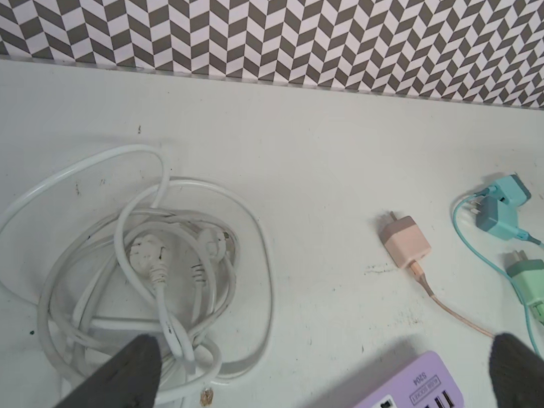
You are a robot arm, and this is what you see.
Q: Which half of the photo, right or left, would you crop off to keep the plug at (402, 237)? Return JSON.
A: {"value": "left"}
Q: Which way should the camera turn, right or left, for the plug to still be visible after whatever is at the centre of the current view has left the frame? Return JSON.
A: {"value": "right"}
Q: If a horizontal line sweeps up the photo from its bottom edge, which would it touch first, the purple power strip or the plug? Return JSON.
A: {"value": "the purple power strip"}
